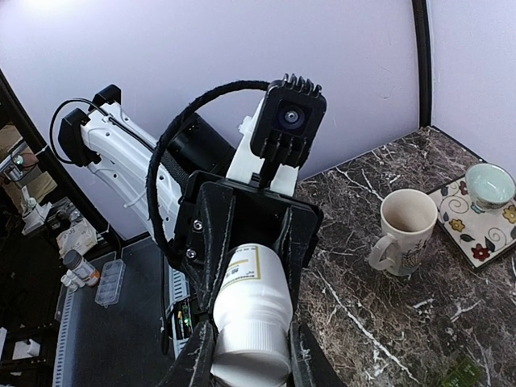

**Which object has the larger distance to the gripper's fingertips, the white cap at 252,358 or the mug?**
mug

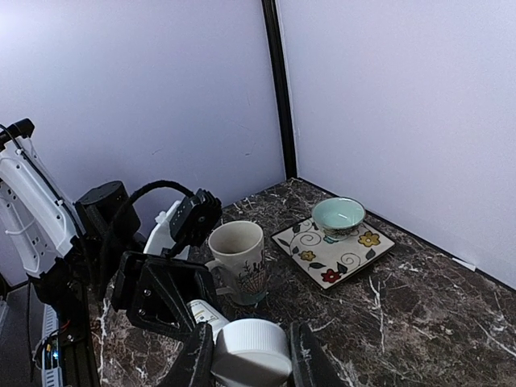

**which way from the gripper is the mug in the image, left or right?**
left

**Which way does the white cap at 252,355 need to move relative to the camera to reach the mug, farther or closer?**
farther

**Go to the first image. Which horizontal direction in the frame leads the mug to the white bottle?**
left

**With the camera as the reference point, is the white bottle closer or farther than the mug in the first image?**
closer

